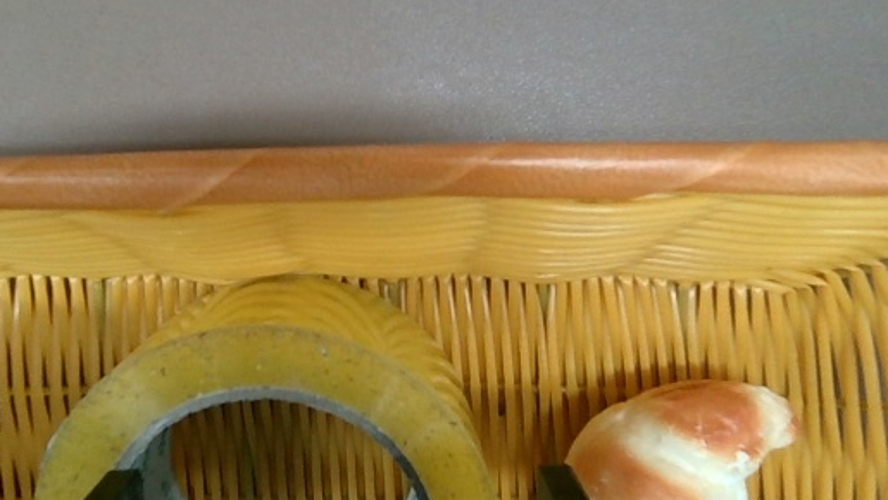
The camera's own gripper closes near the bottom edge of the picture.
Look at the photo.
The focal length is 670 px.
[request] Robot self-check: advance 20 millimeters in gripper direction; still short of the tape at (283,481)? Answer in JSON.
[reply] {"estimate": true}
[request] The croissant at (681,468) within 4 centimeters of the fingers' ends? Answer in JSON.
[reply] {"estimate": false}
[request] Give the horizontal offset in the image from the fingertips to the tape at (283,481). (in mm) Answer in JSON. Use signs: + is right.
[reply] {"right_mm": -21}
